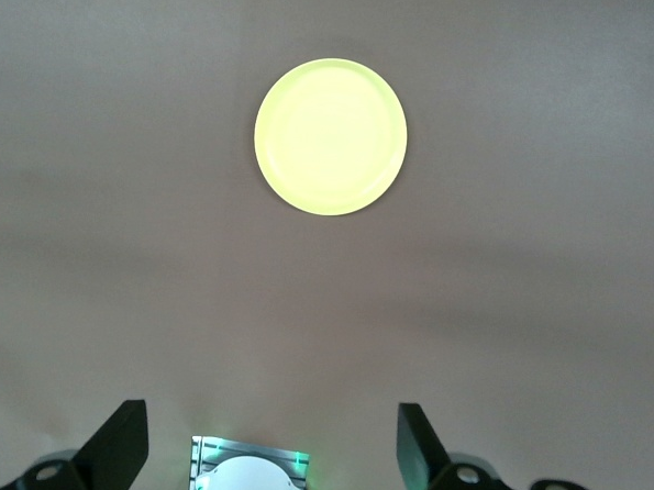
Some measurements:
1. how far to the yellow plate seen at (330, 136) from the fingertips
~42.3 cm
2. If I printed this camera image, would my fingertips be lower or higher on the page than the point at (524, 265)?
lower
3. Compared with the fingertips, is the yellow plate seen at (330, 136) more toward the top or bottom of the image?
top
